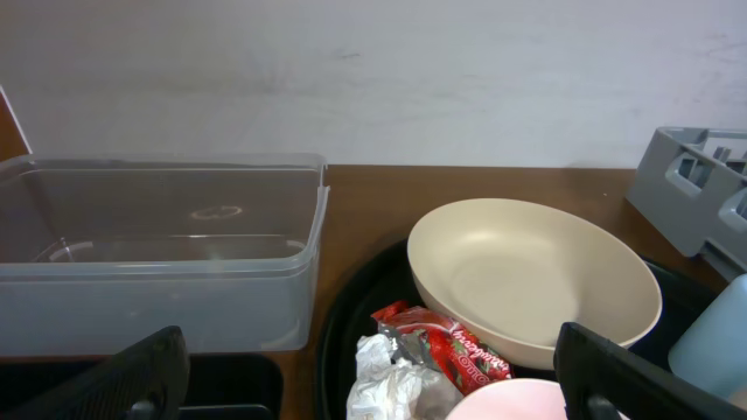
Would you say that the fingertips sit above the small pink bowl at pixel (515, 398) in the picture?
Yes.
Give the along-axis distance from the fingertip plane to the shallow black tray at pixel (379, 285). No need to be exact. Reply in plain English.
Looks like 22 centimeters.
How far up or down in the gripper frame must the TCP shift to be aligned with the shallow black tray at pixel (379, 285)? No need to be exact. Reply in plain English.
In the gripper's own frame, the vertical correction needed to align with the shallow black tray at pixel (379, 285) is 15 centimeters down.
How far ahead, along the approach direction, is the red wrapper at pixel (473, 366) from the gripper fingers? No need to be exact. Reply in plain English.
Still 11 centimeters.
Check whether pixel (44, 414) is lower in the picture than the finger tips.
Yes.
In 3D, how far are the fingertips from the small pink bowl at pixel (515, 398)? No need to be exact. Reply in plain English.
I'd put it at 16 centimeters.
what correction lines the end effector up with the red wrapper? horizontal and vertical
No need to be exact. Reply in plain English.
The move is 7 centimeters to the right and 13 centimeters down.
